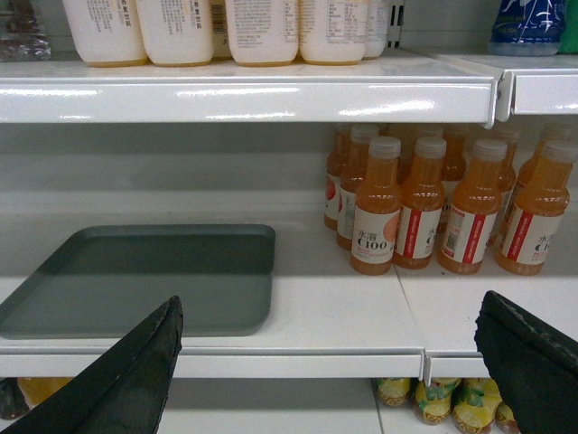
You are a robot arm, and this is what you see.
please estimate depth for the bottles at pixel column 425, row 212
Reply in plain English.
I'd estimate 0.504 meters.
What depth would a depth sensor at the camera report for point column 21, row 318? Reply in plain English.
Close to 0.455 meters.
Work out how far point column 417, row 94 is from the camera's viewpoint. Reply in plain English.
I'd say 0.275 meters.
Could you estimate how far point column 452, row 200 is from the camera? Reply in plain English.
Somewhere near 0.540 meters.
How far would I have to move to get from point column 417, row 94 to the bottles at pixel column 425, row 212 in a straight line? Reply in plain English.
Best guess: 0.260 meters.
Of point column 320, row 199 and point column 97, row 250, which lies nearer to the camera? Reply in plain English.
Point column 97, row 250 is nearer.
